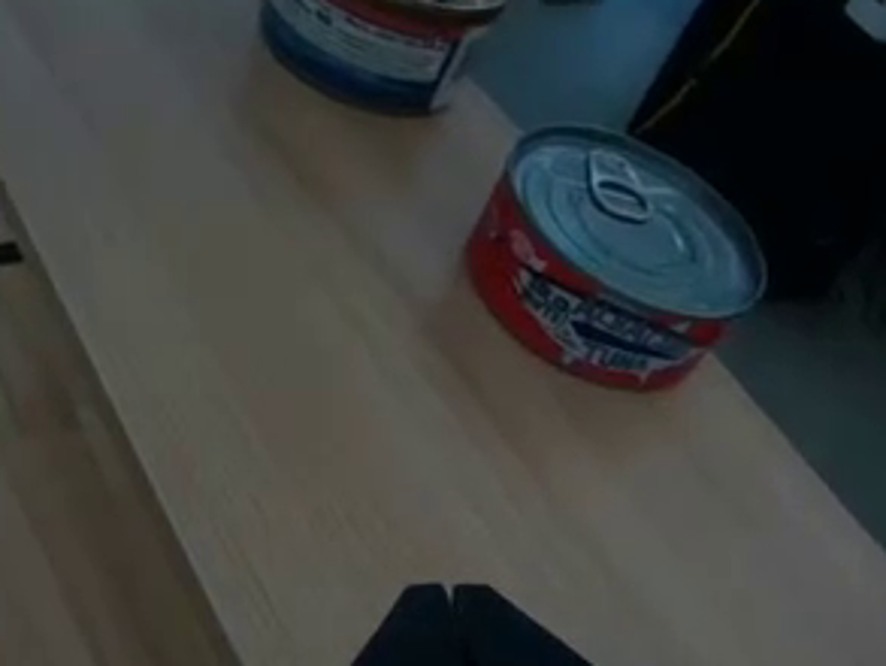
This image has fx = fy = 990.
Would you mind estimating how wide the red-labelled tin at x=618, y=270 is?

about 7.8 centimeters

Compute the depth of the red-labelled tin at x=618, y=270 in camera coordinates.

about 27.9 centimeters

